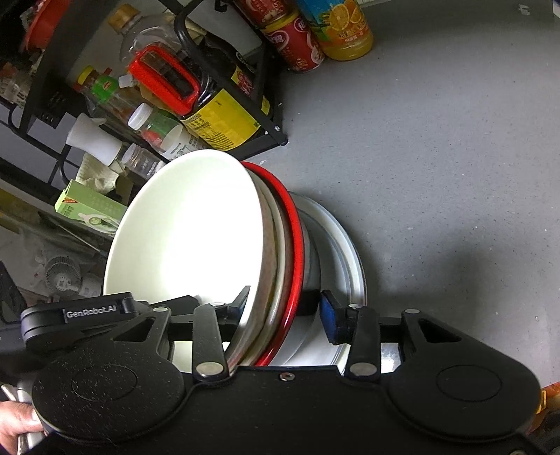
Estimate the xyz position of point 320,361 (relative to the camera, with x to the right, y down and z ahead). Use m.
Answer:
(0.022, 0.084, 0.151)

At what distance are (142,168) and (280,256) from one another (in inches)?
13.74

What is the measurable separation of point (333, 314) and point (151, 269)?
0.15 metres

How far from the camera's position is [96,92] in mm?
251

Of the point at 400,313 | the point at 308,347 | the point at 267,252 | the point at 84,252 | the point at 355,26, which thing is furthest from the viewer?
the point at 84,252

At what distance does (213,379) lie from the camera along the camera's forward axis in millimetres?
52

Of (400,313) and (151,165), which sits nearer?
(400,313)

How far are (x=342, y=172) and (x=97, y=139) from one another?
377mm

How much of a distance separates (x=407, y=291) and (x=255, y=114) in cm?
23.2

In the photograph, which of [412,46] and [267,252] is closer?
[267,252]

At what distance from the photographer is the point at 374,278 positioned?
200mm

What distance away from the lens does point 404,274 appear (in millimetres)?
187

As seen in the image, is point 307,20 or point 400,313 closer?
point 400,313

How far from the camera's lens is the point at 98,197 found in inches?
14.65

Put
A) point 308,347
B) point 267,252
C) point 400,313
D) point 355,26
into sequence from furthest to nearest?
point 355,26
point 400,313
point 308,347
point 267,252

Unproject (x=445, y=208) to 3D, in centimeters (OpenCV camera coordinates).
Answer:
(13.1, -2.0, 18.4)

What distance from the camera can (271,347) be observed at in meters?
0.11

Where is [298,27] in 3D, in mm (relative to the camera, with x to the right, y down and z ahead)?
(16, -287, 275)

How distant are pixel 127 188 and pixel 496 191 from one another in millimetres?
589

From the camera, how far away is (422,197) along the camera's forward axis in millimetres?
198

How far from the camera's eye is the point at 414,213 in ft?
0.65

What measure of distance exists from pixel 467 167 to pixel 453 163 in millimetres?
13

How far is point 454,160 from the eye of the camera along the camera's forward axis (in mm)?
189
